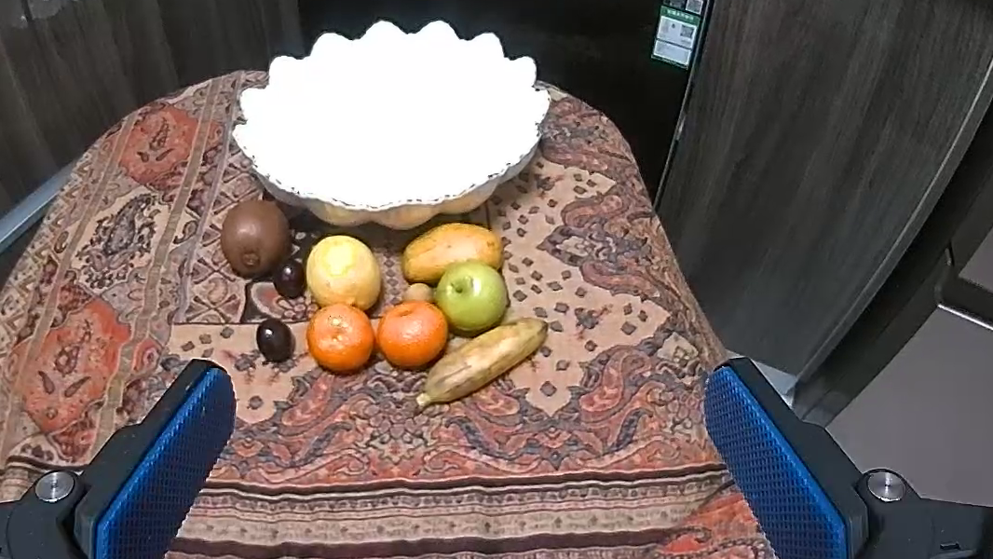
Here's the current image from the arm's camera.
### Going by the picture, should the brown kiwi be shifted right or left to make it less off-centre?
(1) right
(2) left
(1)

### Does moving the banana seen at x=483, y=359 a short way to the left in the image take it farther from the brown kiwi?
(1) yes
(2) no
(2)

